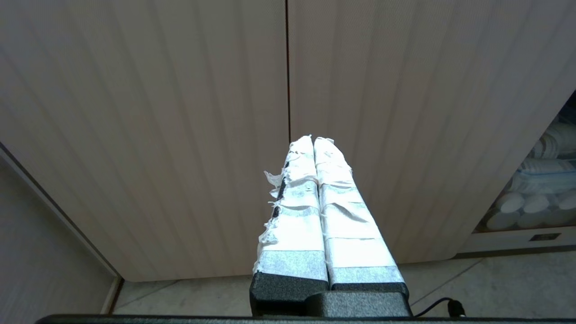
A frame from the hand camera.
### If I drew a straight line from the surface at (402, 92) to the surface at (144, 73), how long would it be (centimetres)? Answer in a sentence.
As the crow flies, the surface at (402, 92) to the surface at (144, 73) is 33.9 centimetres.

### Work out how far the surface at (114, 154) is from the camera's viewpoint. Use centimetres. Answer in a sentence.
Seen from the camera, the surface at (114, 154) lies at a depth of 45.4 centimetres.

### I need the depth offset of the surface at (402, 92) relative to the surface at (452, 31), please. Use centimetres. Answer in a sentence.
The surface at (402, 92) is more remote from the camera than the surface at (452, 31) by 5.5 centimetres.

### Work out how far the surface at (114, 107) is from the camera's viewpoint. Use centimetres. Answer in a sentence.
Relative to the camera, the surface at (114, 107) sits at a depth of 39.5 centimetres.

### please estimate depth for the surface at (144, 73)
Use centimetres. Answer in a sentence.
As far as I can tell, the surface at (144, 73) is 36.3 centimetres from the camera.

